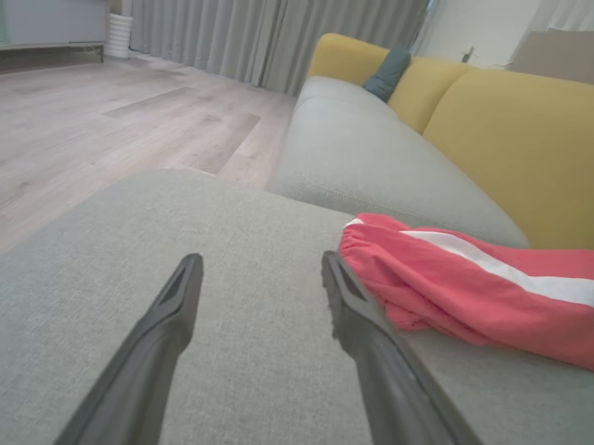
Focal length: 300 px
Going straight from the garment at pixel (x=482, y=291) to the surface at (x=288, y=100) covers 3274 mm.
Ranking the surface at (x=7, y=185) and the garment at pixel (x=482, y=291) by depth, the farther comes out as the surface at (x=7, y=185).
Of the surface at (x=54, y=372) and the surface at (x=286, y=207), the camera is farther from the surface at (x=286, y=207).
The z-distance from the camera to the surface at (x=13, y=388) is 144 mm.
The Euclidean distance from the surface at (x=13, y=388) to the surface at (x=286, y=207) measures 332 mm.
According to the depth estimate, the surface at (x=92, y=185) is 932 mm from the camera.
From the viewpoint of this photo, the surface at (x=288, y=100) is 3237 mm away.
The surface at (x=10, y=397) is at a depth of 140 mm.
